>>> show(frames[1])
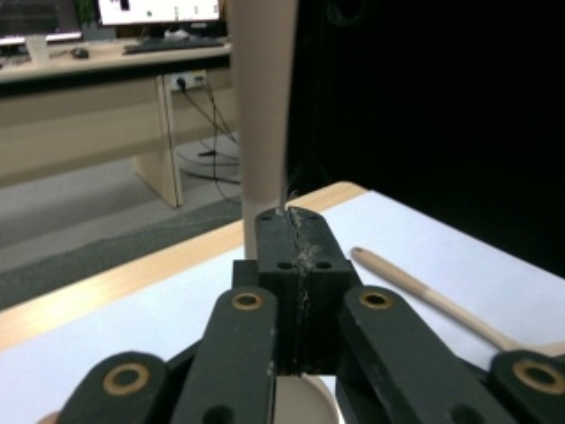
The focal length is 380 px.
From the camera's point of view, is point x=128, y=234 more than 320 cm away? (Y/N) N.
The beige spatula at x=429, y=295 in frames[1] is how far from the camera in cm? 47 cm.
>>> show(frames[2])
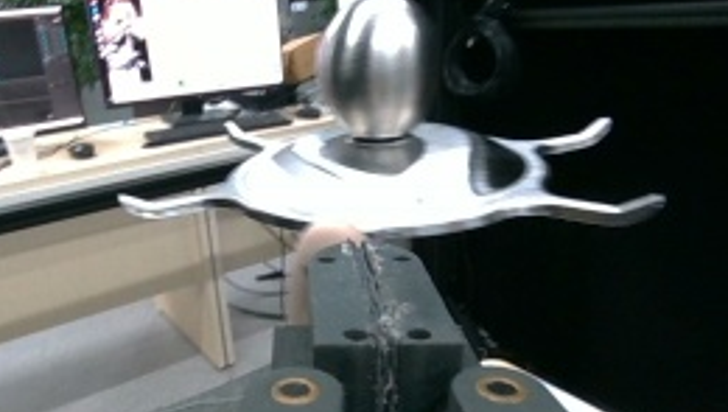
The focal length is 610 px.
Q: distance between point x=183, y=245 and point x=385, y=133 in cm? 144 cm.
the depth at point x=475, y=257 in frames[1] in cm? 56 cm.
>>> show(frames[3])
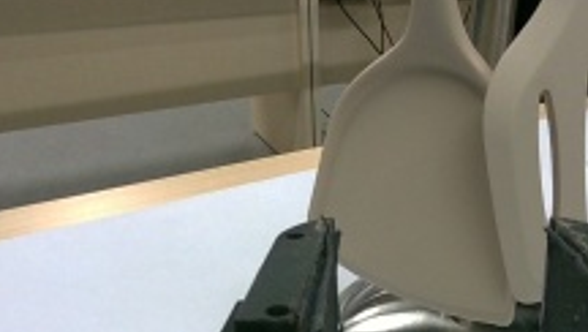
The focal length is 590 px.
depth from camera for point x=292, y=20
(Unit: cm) 155 cm.
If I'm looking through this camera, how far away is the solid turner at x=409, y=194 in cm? 20 cm.
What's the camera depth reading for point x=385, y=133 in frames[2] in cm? 15 cm.
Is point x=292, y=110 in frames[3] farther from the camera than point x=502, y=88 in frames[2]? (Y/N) Y.
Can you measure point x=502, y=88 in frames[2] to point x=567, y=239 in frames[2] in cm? 34 cm.
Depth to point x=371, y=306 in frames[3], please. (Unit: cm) 33 cm.
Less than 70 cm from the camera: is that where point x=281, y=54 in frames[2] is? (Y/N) N.
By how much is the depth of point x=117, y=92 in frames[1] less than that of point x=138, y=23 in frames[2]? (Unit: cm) 23 cm.
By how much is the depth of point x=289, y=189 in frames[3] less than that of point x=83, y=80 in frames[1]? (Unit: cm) 42 cm.
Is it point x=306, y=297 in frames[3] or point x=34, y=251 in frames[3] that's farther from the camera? Point x=34, y=251 in frames[3].
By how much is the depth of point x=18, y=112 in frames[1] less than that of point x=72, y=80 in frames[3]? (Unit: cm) 27 cm.
